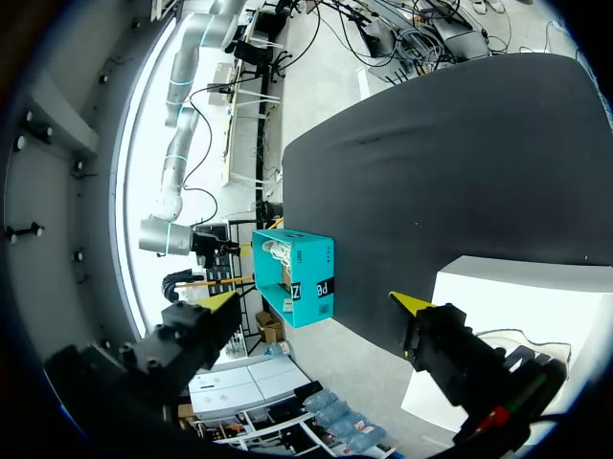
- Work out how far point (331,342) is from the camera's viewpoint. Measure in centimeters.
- 197.0 cm.
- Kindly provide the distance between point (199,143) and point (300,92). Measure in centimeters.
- 182.2 cm.
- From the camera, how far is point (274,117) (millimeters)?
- 3006 mm.
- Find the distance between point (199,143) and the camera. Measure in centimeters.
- 276.3 cm.
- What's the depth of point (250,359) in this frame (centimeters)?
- 273.3 cm.
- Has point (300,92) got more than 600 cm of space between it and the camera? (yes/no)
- No.
